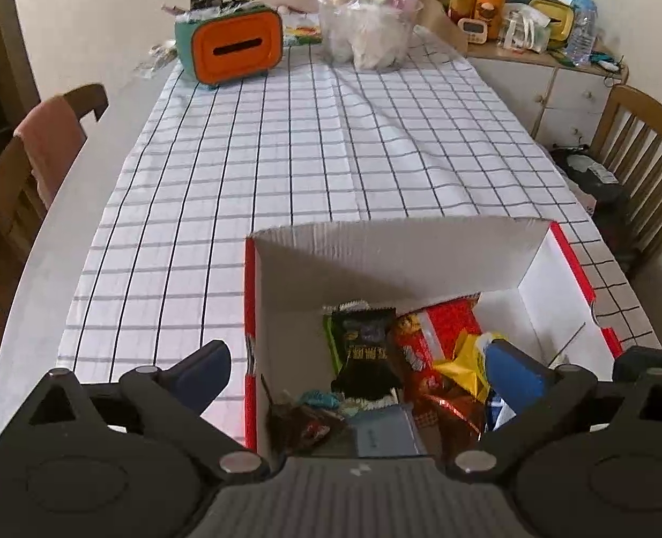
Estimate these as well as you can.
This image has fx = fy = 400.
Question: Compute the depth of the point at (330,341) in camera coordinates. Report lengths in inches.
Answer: approximately 13.9 in

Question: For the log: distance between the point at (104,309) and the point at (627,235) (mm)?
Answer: approximately 1242 mm

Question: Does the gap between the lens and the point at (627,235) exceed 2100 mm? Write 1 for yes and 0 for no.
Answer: 0

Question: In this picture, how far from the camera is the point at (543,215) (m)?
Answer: approximately 0.494 m

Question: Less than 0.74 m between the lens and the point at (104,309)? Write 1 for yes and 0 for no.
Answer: 1

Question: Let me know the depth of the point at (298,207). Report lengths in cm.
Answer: approximately 49.7 cm

